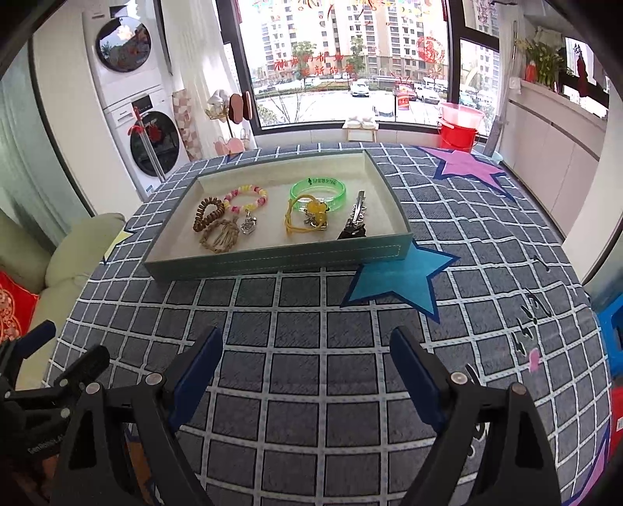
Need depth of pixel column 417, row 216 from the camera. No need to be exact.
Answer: 0.3 meters
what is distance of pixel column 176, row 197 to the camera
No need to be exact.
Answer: 0.4 meters
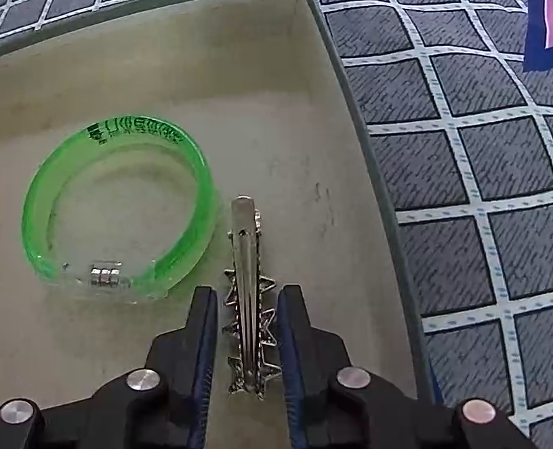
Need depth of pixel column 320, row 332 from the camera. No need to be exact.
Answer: 0.1 meters
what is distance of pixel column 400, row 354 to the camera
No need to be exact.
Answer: 0.1 meters
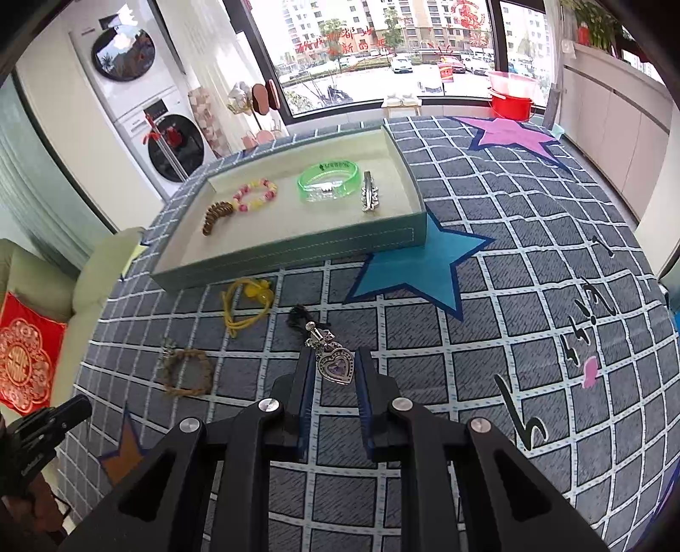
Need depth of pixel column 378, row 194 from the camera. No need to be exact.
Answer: 0.3 meters
